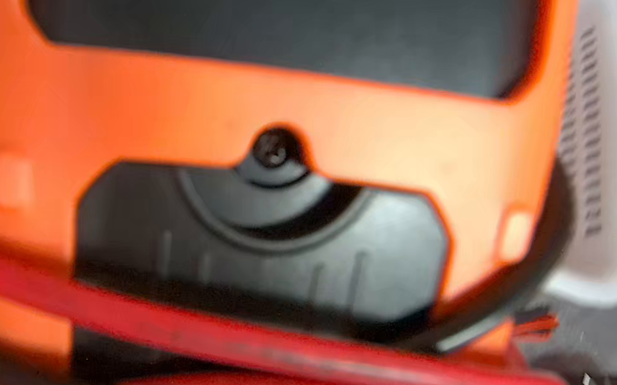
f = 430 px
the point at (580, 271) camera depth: 34 cm
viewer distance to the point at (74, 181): 5 cm
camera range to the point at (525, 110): 6 cm
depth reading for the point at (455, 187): 6 cm
